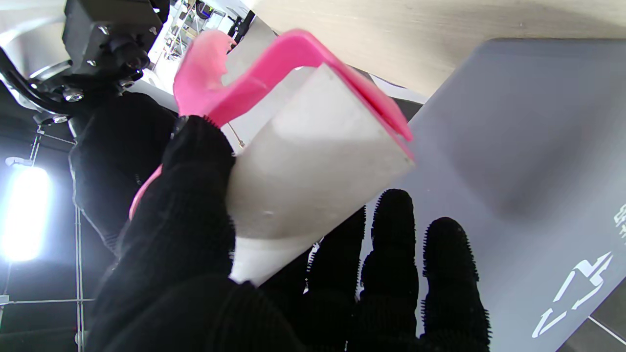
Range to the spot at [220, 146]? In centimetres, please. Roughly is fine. 9 centimetres
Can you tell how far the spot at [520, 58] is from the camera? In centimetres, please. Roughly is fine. 20 centimetres
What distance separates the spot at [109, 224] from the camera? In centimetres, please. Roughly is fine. 16 centimetres
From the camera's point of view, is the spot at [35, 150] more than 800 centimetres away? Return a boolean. False
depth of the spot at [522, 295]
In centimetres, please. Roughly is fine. 17 centimetres
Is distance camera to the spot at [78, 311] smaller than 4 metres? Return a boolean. True
